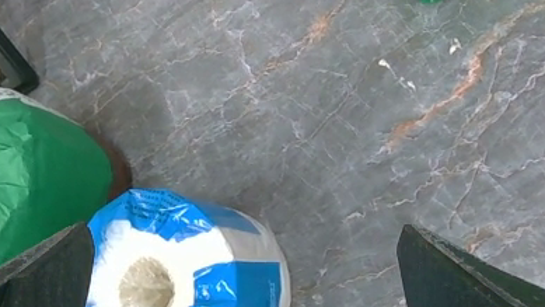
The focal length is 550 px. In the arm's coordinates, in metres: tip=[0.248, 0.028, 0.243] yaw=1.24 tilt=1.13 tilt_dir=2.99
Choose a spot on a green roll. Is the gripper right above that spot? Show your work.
Green roll: pixel (9, 173)
Where the gripper would land: (373, 266)
Gap right in the image ≈ -0.193 m
Gap up in the image ≈ 0.054 m
Image right, in the arm's axes = (cos(yaw), sin(yaw)) = (cos(1.24), sin(1.24)) = (0.325, 0.946)
Image up, in the arm's axes = (-sin(yaw), cos(yaw)) = (-0.946, 0.325)
Move = gap right × image right + gap up × image up = -0.193 × (0.325, 0.946) + 0.054 × (-0.946, 0.325) = (-0.114, -0.165) m
Goal = tip + move = (0.248, 0.028) + (-0.114, -0.165) = (0.134, -0.137) m
Distance to move = √((-0.114)² + (-0.165)²) = 0.201 m
Lined up (within 0.02 m)? 0.201 ≥ 0.02, so no
